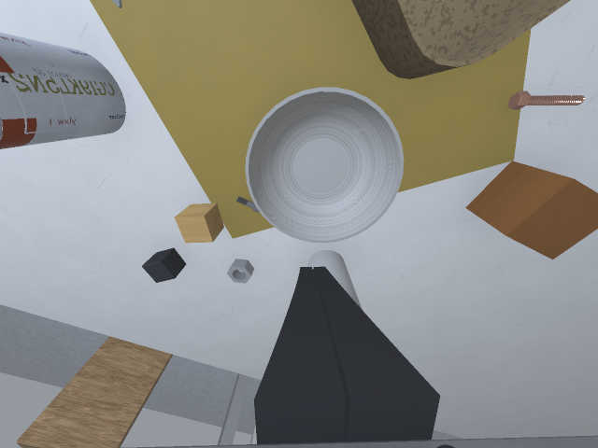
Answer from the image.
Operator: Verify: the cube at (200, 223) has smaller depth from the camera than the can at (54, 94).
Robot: nope
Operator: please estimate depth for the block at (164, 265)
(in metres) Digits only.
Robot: 0.290
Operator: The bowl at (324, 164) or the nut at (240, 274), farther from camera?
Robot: nut
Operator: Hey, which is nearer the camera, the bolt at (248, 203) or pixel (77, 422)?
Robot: bolt at (248, 203)
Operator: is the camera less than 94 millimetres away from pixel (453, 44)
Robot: nope
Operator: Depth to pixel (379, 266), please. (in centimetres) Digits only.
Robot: 30.4
